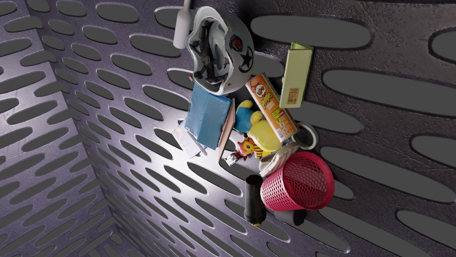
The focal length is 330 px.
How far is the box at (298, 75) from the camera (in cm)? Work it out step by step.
Edge pixels: (302, 43), (288, 108)
True size ≈ 19.2 cm
Size in the image = √((302 − 288)² + (108 − 43)²) = 66 px
Depth = focal length × true size ÷ size in the image = 330 × 19.2 ÷ 66 = 96.0 cm
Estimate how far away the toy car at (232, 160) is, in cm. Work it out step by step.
Edge pixels: (226, 163), (238, 154)
True size ≈ 6.2 cm
Size in the image = √((238 − 226)² + (163 − 154)²) = 15 px
Depth = focal length × true size ÷ size in the image = 330 × 6.2 ÷ 15 = 136.4 cm
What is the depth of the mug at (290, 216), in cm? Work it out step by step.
Edge pixels: (274, 216), (306, 214)
True size ≈ 12.0 cm
Size in the image = √((306 − 274)² + (216 − 214)²) = 32 px
Depth = focal length × true size ÷ size in the image = 330 × 12.0 ÷ 32 = 123.8 cm
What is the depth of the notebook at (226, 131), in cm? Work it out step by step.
Edge pixels: (234, 98), (218, 163)
True size ≈ 25.0 cm
Size in the image = √((234 − 218)² + (163 − 98)²) = 67 px
Depth = focal length × true size ÷ size in the image = 330 × 25.0 ÷ 67 = 123.1 cm
